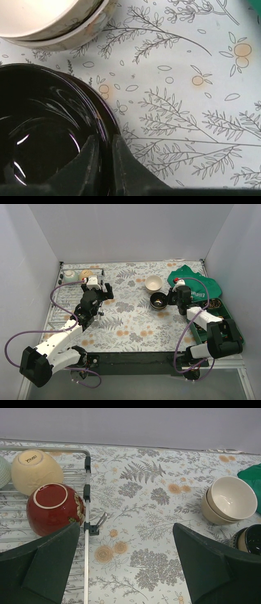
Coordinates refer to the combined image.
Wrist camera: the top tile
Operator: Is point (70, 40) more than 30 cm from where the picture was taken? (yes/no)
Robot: no
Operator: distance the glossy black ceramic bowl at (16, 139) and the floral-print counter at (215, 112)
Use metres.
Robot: 0.151
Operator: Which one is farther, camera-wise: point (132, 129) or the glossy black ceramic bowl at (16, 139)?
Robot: point (132, 129)
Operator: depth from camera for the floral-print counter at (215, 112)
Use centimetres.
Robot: 21.0
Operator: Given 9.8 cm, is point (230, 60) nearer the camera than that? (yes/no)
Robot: no
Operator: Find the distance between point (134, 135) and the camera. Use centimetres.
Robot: 21.6
